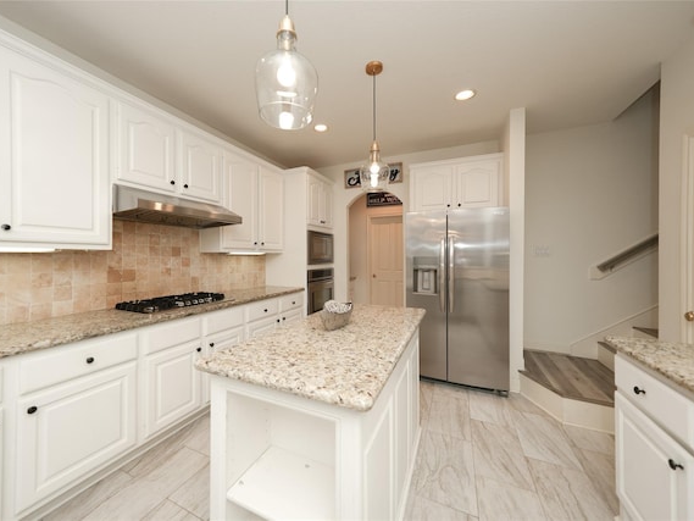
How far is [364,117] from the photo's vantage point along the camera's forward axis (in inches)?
105

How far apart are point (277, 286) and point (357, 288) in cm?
228

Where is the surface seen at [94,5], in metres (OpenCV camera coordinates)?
(-1.34, -1.35, 1.38)

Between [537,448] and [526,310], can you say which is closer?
[537,448]

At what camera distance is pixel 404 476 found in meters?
1.46

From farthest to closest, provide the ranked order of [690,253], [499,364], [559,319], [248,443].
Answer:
[559,319]
[499,364]
[690,253]
[248,443]

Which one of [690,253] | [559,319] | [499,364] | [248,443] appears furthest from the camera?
[559,319]

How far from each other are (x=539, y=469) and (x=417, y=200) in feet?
8.04

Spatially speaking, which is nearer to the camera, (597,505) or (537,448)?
(597,505)

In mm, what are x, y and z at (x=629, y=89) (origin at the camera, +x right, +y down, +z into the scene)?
(2293, -1390, 2337)

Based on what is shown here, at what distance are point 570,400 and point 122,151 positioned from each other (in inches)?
146

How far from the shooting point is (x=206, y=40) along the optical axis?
5.45 feet

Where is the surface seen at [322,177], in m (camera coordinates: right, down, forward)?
(-0.34, -1.12, 3.66)

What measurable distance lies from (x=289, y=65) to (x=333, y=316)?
3.59 ft

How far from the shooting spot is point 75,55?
1.74m

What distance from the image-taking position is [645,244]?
2830 mm

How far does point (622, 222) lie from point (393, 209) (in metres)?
3.00

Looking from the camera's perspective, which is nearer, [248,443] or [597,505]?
[248,443]

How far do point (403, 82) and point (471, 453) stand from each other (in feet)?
8.88

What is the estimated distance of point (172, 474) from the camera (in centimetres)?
158

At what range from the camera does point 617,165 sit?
2.97m

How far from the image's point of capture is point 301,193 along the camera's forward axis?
333 centimetres

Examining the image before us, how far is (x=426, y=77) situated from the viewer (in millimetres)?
2088
